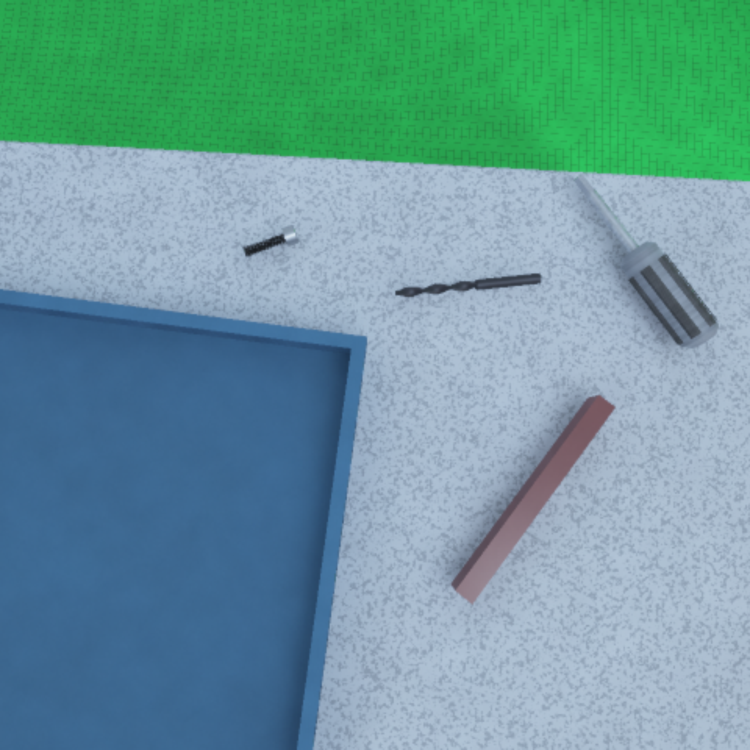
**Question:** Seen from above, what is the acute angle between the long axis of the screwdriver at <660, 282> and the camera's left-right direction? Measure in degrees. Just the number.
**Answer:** 55

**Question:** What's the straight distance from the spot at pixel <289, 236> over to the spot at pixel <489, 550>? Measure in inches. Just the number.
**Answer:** 7

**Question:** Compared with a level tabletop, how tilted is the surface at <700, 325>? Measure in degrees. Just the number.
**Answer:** 9

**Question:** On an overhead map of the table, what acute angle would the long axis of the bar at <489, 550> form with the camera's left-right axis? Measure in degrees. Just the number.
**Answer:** 52

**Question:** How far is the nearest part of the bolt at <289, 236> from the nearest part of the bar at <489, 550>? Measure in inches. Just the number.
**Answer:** 6

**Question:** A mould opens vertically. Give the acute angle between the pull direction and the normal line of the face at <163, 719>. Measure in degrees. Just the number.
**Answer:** 0

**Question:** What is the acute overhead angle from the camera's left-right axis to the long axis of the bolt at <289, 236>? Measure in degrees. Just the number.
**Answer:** 22

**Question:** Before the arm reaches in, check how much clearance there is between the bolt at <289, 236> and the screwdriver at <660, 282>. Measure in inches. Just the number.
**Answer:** 5

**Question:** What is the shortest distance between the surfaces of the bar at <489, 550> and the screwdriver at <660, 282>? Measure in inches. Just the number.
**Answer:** 2

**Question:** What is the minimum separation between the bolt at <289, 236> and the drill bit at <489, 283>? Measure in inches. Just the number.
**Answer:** 2

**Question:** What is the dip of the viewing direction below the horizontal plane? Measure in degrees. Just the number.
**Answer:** 82

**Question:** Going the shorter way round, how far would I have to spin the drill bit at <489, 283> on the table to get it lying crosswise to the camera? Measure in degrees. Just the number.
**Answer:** 6

